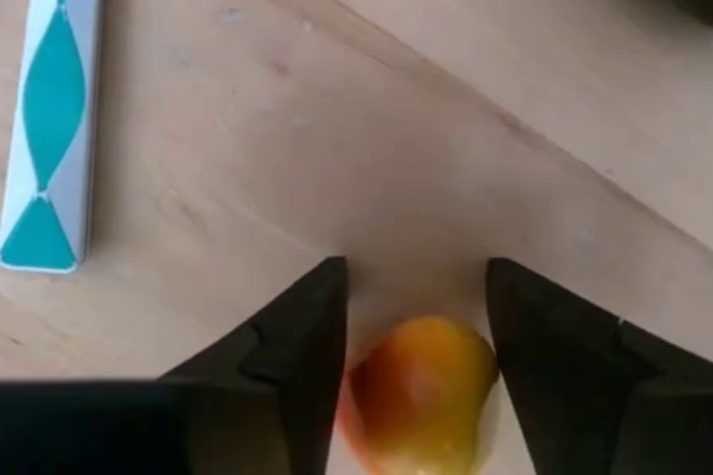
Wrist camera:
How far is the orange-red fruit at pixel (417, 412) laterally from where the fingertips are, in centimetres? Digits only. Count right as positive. -0.2
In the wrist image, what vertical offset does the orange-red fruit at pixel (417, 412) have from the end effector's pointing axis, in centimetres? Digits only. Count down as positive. 1.3
